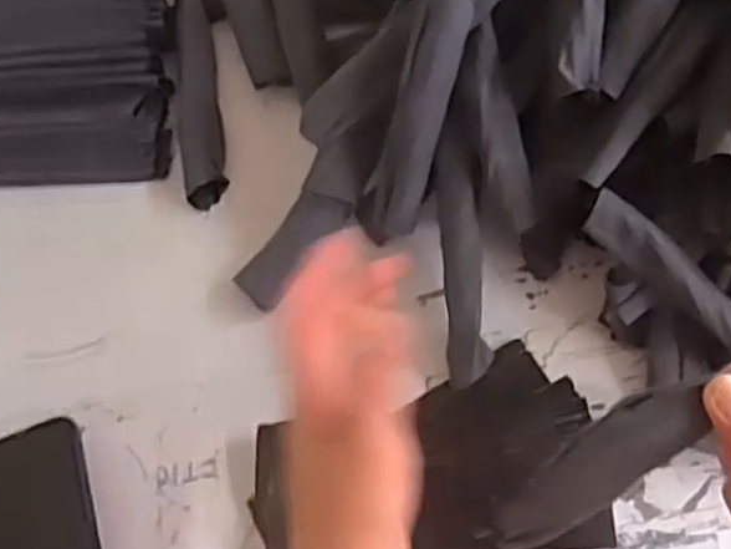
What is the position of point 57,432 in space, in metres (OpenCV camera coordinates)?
(-0.170, 0.088, 0.532)

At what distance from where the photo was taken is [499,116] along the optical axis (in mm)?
507

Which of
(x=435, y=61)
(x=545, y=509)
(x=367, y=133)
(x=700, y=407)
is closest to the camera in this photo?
(x=700, y=407)

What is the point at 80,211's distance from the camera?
2.024 ft

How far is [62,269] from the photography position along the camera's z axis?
1.978 feet

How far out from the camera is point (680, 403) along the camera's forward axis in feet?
1.123

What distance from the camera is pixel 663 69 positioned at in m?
0.474

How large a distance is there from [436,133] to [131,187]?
229mm

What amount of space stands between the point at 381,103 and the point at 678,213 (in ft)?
0.651

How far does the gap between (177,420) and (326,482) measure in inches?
8.86

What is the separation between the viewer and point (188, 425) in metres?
0.548

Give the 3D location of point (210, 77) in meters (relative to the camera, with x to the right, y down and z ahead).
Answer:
(-0.110, -0.146, 0.641)

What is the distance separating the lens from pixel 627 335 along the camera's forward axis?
510mm

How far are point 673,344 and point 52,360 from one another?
385mm

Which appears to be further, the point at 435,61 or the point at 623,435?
the point at 435,61

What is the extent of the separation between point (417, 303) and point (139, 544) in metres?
0.210

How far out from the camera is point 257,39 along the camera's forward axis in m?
0.638

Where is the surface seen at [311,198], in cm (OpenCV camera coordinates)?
(-3.3, -5.1, 56.5)

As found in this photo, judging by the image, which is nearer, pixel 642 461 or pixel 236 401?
pixel 642 461

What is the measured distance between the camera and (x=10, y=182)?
631 millimetres

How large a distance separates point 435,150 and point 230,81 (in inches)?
8.07

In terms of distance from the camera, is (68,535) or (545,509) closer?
(545,509)

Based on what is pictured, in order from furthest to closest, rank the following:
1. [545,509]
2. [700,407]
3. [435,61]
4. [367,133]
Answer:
[367,133] → [435,61] → [545,509] → [700,407]
